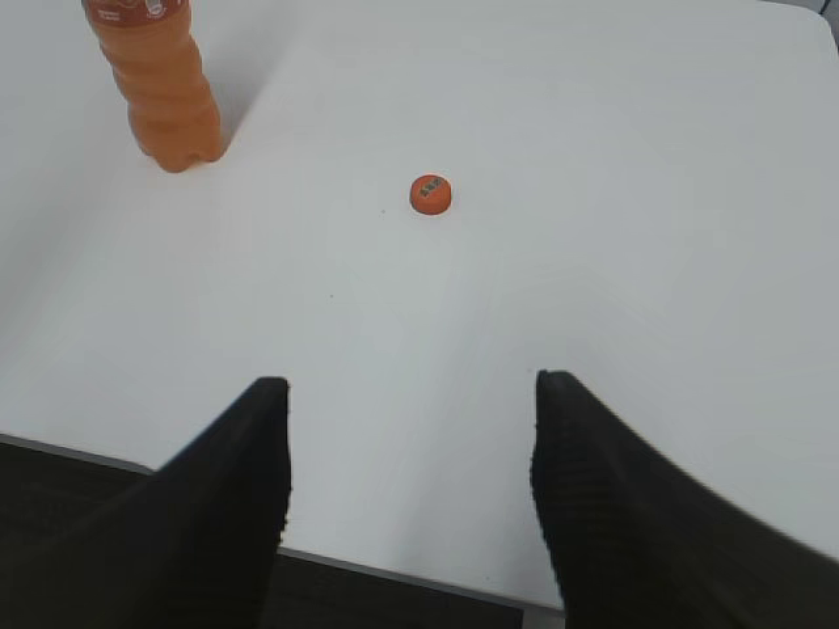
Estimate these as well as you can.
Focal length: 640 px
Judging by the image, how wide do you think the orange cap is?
About 2.8 cm
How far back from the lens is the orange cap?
About 43.8 cm
